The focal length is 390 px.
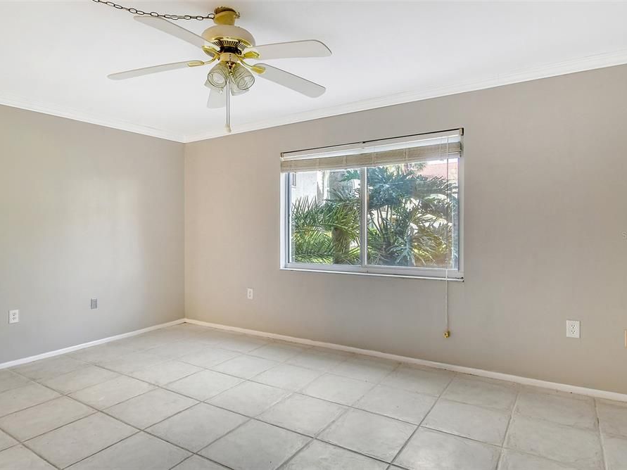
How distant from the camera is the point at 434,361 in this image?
3185 mm

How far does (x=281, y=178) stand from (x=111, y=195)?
177 cm

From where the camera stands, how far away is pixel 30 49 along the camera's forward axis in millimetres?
2333

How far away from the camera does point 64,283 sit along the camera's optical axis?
3553 millimetres

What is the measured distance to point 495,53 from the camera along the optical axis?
2.53 metres

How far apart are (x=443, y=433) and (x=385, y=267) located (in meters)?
1.55

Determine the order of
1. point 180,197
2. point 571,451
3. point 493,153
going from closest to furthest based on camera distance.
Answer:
point 571,451, point 493,153, point 180,197

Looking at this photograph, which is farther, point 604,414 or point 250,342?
point 250,342

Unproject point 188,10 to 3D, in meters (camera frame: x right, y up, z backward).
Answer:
(-0.64, 1.15, -1.97)

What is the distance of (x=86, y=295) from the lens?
12.2ft

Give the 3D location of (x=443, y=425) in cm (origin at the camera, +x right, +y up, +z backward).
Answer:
(75, -110, -226)

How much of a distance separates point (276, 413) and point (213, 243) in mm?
2483

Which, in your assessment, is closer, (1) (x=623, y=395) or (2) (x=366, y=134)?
(1) (x=623, y=395)

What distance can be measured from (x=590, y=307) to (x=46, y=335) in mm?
4342

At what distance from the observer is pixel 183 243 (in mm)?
4709

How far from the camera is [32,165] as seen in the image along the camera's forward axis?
3.32 metres

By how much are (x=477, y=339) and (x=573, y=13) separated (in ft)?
7.14

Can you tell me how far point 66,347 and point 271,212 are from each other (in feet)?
7.63

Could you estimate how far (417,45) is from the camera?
2389mm

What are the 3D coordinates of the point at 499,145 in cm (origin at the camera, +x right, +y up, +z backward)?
(138, 66, -293)

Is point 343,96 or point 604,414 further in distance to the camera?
point 343,96

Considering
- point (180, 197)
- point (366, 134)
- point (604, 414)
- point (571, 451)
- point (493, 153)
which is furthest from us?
point (180, 197)

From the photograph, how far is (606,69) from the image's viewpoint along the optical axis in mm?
2595
